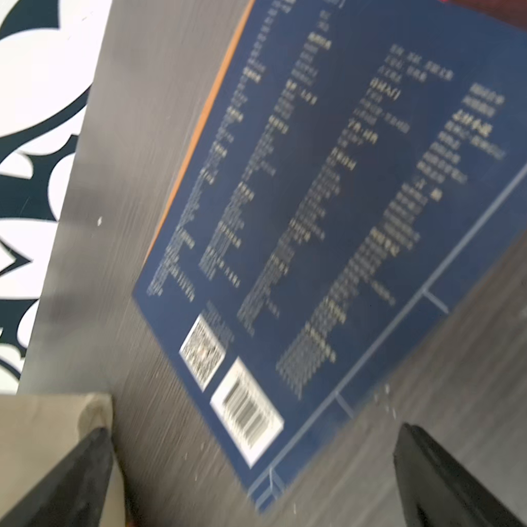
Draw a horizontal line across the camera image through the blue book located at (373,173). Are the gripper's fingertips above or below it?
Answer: below
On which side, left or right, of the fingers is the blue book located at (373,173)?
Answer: right
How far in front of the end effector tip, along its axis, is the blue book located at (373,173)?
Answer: approximately 8.0 centimetres
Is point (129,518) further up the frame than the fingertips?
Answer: no
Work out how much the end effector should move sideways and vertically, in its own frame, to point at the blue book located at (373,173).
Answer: right 4.5 centimetres and up 4.8 centimetres
